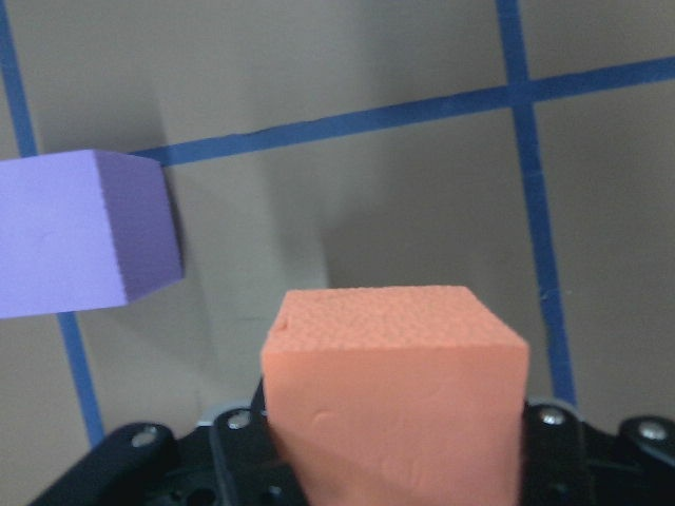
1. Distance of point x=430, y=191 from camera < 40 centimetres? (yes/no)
yes
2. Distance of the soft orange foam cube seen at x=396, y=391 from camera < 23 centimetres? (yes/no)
yes
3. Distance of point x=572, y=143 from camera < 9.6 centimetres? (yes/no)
no
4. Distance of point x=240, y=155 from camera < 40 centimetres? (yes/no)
yes
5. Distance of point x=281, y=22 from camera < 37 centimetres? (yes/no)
yes
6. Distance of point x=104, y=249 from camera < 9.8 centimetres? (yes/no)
no
